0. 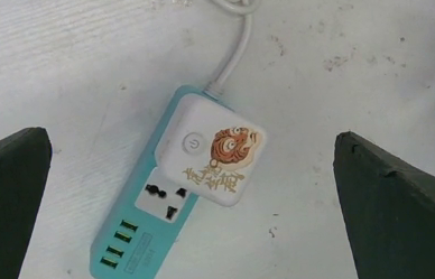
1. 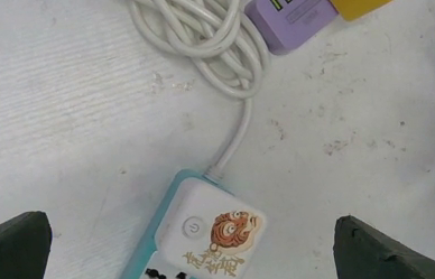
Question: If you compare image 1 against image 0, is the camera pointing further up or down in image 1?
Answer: up

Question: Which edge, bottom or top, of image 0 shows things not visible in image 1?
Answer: bottom

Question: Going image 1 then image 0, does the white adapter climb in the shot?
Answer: yes

